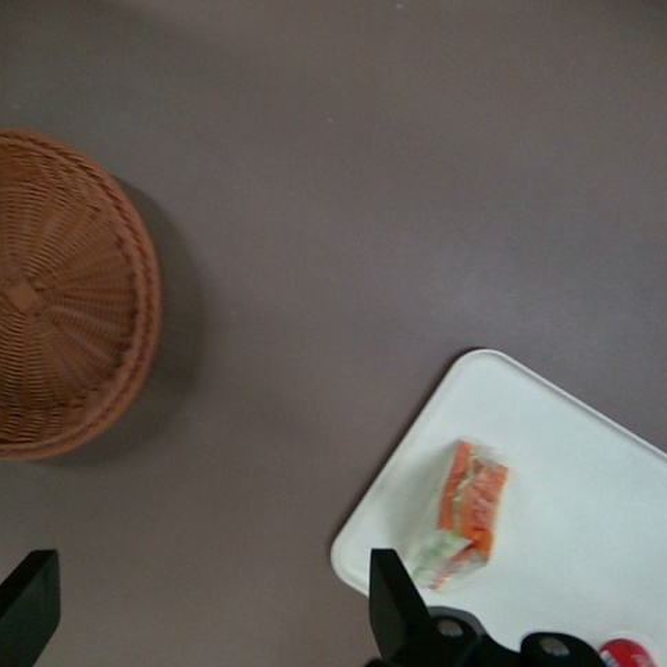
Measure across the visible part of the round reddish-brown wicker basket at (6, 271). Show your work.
Actual size ≈ 28.7 cm
Edges: (6, 131), (6, 457)
Size in the image = 457 − 131 = 326 px
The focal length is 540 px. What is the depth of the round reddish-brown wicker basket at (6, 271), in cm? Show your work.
Depth = focal length × actual size / size in the image = 540 × 28.7 / 326 = 47.5 cm
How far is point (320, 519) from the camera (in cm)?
52.1
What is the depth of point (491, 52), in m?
0.465
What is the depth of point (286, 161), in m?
0.490
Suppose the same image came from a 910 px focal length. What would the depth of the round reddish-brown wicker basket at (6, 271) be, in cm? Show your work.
Depth = focal length × actual size / size in the image = 910 × 28.7 / 326 = 80.1 cm
